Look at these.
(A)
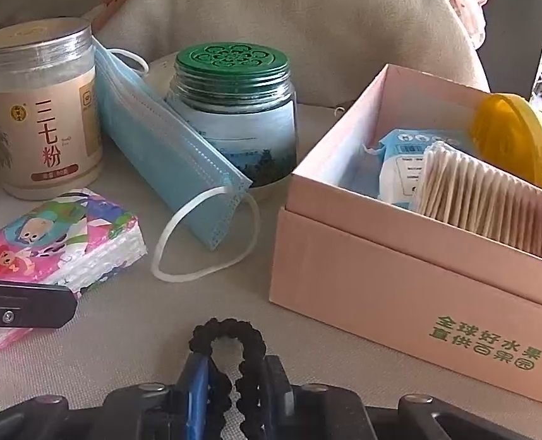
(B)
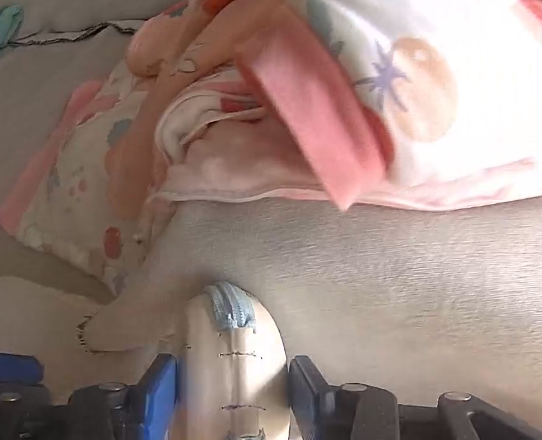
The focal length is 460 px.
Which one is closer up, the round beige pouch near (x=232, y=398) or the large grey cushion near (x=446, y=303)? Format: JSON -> {"answer": "round beige pouch"}
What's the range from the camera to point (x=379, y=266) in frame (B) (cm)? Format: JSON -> {"answer_cm": 18.1}
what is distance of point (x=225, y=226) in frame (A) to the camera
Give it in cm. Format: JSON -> {"answer_cm": 23.5}
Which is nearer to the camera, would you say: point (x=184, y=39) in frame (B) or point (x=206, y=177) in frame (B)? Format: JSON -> {"answer": "point (x=206, y=177) in frame (B)"}
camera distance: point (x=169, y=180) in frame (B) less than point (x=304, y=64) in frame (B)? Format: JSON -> {"answer": false}
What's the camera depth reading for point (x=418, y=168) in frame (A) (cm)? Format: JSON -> {"answer_cm": 24.5}
